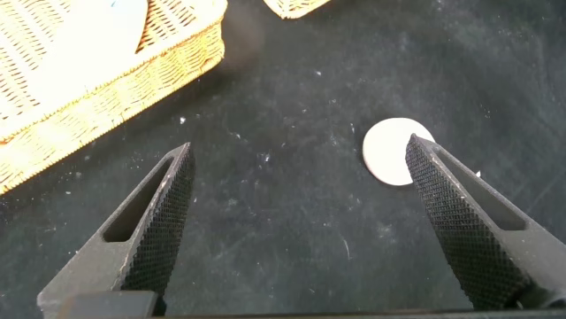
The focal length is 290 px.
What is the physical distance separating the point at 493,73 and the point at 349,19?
0.201 metres

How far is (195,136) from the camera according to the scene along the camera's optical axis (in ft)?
0.923

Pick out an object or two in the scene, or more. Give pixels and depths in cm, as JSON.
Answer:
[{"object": "ball", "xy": [394, 152], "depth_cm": 29.6}]

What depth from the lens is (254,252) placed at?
256 millimetres

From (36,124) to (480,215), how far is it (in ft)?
0.872

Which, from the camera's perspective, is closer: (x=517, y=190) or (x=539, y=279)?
(x=539, y=279)

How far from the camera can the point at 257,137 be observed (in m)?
0.291

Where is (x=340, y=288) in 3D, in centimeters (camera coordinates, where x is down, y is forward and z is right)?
(11.8, 25.8, 5.8)

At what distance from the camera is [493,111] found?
34.9cm

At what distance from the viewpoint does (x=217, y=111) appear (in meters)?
0.293

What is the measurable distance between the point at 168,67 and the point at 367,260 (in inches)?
10.15

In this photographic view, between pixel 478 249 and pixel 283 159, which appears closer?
pixel 478 249

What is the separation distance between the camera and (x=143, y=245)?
0.071 meters

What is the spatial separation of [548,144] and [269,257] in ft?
1.205

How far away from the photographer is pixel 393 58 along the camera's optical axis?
35.0 cm

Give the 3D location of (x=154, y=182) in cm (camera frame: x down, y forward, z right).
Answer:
(0.8, 9.0, -3.9)

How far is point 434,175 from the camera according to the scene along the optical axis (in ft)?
0.323

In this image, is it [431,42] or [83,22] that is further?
[431,42]
